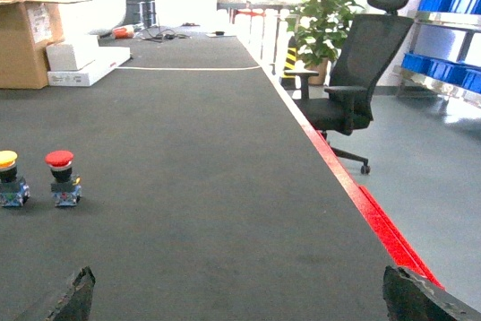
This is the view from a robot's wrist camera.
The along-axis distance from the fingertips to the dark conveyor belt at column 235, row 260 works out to 11 inches.
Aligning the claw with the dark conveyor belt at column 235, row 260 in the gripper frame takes 1 inch to the right and 8 inches down.
